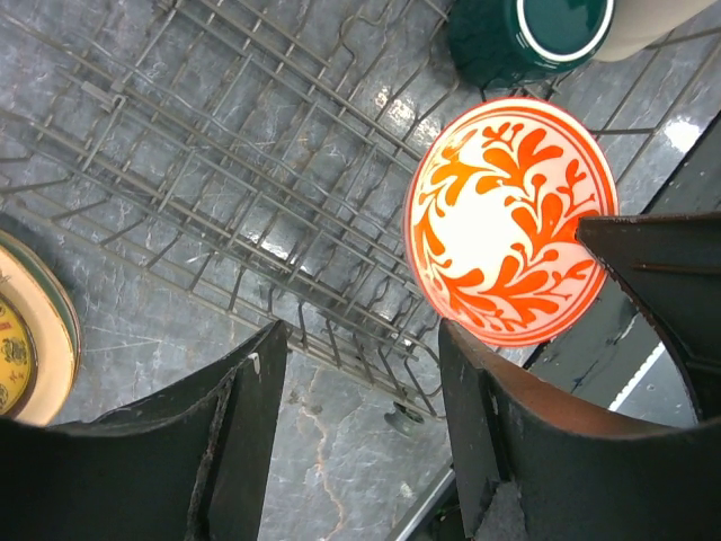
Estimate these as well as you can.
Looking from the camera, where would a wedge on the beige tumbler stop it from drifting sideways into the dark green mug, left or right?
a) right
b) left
b

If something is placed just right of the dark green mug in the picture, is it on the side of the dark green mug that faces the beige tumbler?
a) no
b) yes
b

